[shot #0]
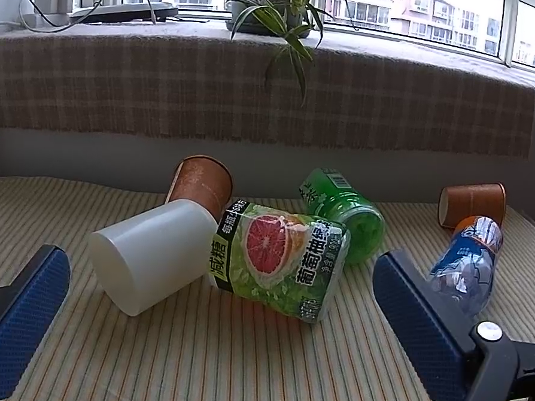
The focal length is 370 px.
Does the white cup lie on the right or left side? left
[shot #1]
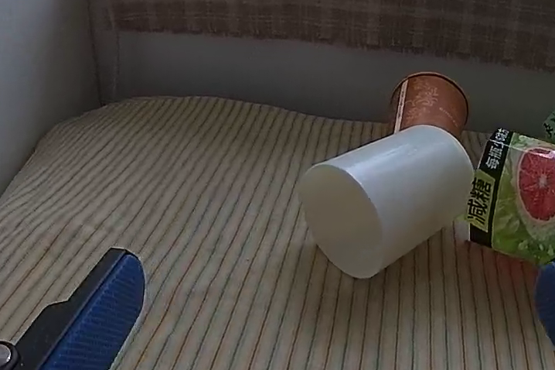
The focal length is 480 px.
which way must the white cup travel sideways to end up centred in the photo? left
